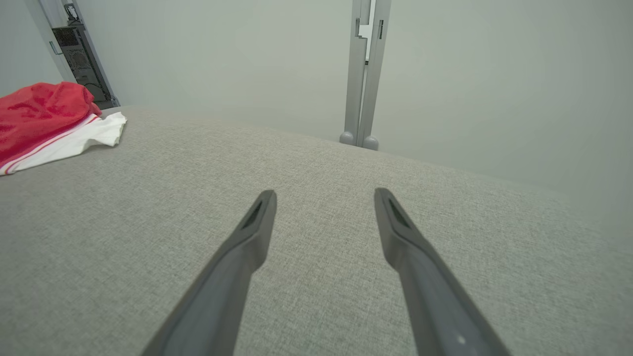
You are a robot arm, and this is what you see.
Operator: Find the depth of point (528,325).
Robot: 13.8 centimeters
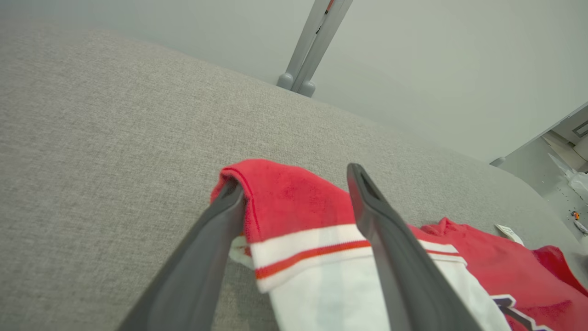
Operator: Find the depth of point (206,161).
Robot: 17.0 centimeters
